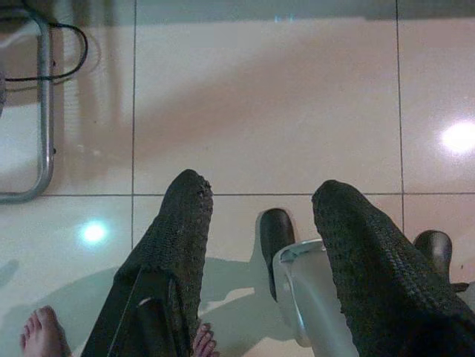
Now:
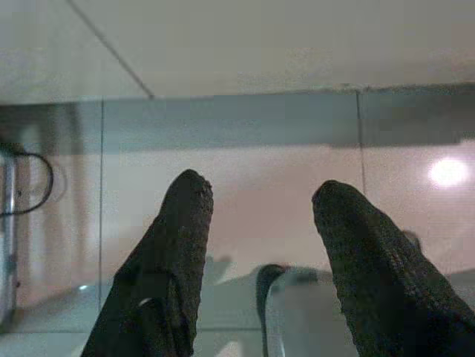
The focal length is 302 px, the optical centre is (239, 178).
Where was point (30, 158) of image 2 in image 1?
[64, 30]
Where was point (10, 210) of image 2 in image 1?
[46, 75]
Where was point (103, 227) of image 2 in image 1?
[137, 96]
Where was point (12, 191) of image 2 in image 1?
[47, 60]
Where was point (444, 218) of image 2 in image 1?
[469, 87]
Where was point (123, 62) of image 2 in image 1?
out of view
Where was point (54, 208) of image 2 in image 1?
[88, 78]
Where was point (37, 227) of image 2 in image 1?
[72, 96]
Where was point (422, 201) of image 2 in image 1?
[449, 72]
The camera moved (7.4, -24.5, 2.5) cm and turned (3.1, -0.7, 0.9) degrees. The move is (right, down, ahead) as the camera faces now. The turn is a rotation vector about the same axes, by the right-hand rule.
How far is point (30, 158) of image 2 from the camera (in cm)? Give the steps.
Match in image 1: (64, 30)
Lens distortion: small
Without the rotation = (64, 30) rotated by (-3.1, 0.7, -0.9) degrees = (71, 53)
Shift in y = 53 - 158 = -105 px
Pixels from centre = 53 - 178 = -125 px
Depth = (focal length * move down - pixels from centre * move ahead) / shift = (302 * (-24.5) - (-125) * 2.5) / (-105) = (-7399 - (-312.5)) / (-105) = -7086.5 / (-105) = 67.5 cm
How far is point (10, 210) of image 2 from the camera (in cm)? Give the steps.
Match in image 1: (46, 75)
Lens distortion: small
Without the rotation = (46, 75) rotated by (-3.1, 0.7, -0.9) degrees = (53, 97)
Shift in y = 97 - 210 = -113 px
Pixels from centre = 97 - 178 = -81 px
Depth = (focal length * move down - pixels from centre * move ahead) / shift = (302 * (-24.5) - (-81) * 2.5) / (-113) = (-7399 - (-202.5)) / (-113) = -7196.5 / (-113) = 63.7 cm
